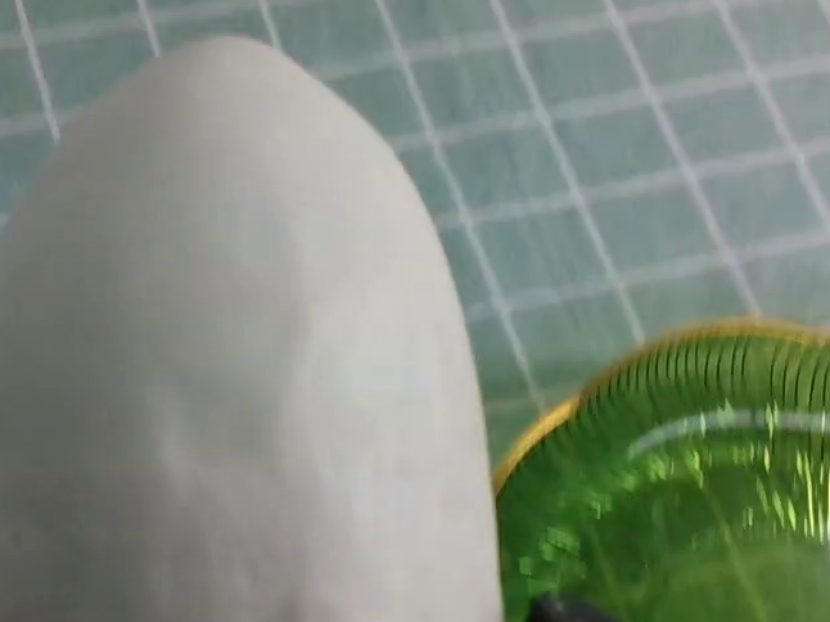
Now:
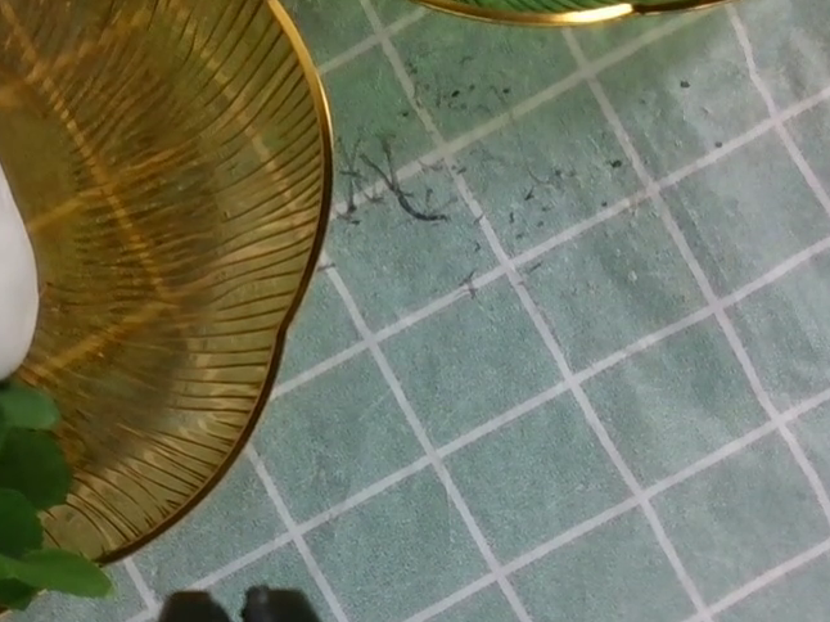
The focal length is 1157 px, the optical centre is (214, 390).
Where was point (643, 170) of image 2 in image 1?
out of view
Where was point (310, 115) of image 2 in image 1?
out of view
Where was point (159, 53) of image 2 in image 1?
out of view
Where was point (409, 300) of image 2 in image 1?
out of view
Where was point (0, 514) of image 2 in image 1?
out of view
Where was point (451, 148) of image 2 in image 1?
out of view
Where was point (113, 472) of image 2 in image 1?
out of view
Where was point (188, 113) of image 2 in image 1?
out of view
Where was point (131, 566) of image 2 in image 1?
out of view
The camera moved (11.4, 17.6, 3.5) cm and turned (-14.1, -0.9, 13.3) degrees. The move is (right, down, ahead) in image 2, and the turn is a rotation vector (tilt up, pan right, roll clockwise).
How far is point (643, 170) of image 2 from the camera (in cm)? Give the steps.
Same point in image 1: out of view, so can't triangulate
Estimated depth ≈ 35.1 cm
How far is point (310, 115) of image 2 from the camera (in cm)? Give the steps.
Same point in image 1: out of view, so can't triangulate
Estimated depth ≈ 31.8 cm
